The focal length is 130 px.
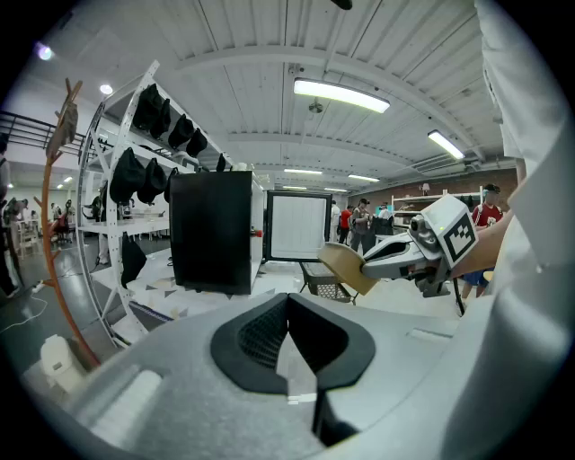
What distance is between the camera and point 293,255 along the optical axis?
0.882 m

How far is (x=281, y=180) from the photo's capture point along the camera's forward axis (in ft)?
15.645

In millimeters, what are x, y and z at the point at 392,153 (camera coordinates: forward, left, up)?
(3009, -3005, 2152)

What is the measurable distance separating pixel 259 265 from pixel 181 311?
0.445 meters

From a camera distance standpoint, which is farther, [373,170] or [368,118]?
[373,170]

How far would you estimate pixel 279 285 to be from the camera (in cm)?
62.6

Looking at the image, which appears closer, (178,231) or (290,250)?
(178,231)

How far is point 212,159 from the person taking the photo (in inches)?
59.96

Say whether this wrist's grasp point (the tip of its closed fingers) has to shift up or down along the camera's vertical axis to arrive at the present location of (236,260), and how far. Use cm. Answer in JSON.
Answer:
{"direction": "down", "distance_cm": 6.9}

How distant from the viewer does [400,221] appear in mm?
4034

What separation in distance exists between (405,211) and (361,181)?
197.1 cm

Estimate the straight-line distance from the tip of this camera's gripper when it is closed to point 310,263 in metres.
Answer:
1.195

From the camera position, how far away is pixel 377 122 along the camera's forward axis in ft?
6.456

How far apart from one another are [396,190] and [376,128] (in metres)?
3.127

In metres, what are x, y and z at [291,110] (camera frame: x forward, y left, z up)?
(2.034, -0.085, 2.159)

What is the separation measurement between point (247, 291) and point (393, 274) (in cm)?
49.7

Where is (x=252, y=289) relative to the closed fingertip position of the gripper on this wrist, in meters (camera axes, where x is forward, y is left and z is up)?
(0.442, 0.160, -0.215)

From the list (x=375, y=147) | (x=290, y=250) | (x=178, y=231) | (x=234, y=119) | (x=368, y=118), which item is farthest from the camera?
(x=375, y=147)

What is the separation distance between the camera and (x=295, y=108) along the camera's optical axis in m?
1.950

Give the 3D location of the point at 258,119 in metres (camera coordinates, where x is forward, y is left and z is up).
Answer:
(2.308, 0.583, 2.216)

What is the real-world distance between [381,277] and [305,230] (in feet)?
2.272

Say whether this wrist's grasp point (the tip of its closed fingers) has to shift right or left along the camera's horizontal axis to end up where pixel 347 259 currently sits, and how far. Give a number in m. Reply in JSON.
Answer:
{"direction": "right", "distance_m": 0.099}

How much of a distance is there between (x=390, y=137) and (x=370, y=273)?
3768mm

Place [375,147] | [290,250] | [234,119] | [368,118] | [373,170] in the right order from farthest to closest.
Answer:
[373,170] → [375,147] → [234,119] → [368,118] → [290,250]

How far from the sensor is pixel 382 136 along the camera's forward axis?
7.809 feet

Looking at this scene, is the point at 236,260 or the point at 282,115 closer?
the point at 236,260

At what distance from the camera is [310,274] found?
3.370ft
